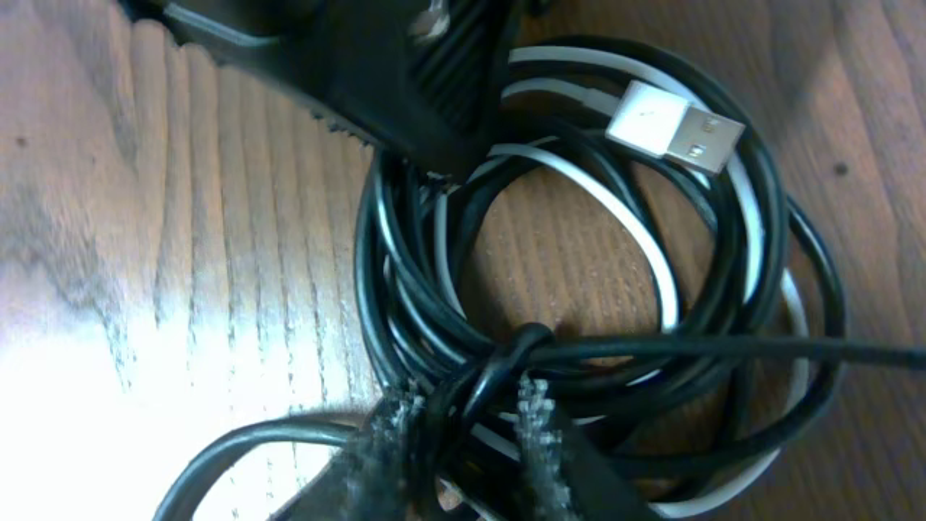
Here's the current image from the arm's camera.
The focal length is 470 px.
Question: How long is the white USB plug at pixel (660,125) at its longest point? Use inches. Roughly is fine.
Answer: 1 inch.

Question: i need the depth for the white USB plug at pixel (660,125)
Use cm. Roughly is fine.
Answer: 10 centimetres.

